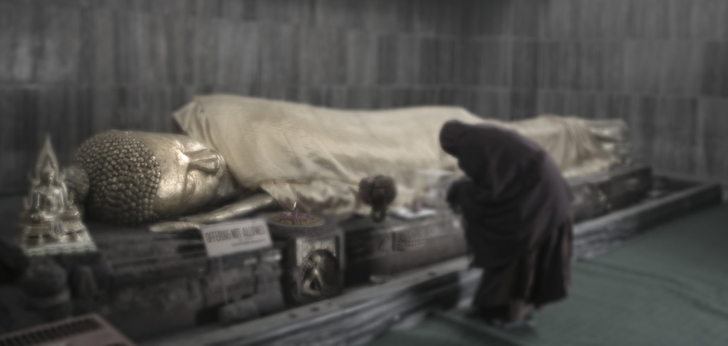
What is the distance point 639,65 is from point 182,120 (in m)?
4.89

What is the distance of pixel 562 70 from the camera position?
6.91m

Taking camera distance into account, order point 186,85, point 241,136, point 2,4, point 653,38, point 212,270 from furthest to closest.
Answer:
point 653,38 > point 186,85 > point 2,4 > point 241,136 > point 212,270

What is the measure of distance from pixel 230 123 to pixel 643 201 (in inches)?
121

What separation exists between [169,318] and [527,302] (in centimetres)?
140

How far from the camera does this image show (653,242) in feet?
13.0

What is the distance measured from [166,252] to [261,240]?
13.6 inches

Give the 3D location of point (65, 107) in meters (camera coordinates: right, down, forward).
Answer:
(-2.12, -0.46, 4.56)

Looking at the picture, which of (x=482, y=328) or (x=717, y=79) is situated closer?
(x=482, y=328)

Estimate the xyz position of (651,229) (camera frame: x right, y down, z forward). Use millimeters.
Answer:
(1906, 376, 4270)

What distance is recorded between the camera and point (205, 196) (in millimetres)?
2742

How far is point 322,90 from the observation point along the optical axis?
6.16 m

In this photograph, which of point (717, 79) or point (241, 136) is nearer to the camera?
point (241, 136)

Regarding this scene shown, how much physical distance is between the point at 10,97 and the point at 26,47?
36cm

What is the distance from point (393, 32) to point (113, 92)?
3.02 m

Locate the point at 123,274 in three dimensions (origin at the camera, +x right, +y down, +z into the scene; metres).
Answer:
(-0.79, 0.34, 2.12)

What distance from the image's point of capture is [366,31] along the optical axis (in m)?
6.45

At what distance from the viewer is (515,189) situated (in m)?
2.46

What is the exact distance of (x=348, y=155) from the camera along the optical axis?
3.43 m

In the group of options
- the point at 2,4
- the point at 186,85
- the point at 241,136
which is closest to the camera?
the point at 241,136

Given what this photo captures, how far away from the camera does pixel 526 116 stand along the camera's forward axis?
723cm

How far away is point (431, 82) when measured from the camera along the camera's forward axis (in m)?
7.22

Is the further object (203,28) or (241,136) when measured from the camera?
(203,28)
